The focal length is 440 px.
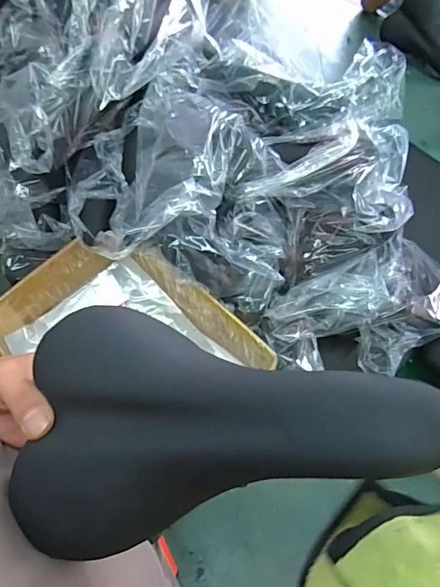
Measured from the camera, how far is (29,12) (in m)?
0.892

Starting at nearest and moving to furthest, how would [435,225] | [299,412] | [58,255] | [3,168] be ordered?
[299,412] < [58,255] < [3,168] < [435,225]

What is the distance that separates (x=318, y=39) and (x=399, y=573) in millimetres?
1905

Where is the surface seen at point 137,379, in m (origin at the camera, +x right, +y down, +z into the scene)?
(-0.050, 0.054, 0.262)

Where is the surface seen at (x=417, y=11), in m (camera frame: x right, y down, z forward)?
(0.583, -0.824, 1.378)

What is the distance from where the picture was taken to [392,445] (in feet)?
0.639

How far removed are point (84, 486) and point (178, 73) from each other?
0.701 metres

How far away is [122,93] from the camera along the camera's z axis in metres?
0.710

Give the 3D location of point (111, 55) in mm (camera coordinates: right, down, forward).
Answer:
(-169, -366, 716)

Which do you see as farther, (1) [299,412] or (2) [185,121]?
(2) [185,121]

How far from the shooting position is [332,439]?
0.201 metres

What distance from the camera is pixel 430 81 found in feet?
4.487

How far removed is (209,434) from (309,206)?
0.651 metres

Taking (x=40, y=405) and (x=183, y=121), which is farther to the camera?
(x=183, y=121)

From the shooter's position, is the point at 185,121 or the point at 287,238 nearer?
the point at 185,121

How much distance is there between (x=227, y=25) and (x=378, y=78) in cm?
51.8

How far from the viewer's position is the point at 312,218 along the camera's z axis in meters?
0.812

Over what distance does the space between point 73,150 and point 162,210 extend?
263 mm

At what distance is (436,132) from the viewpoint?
1270 mm

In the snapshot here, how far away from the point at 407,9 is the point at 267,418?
156.7cm

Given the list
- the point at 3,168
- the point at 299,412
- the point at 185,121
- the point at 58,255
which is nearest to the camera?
the point at 299,412

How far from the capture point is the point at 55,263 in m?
0.763

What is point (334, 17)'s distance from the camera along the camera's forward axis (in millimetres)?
1672
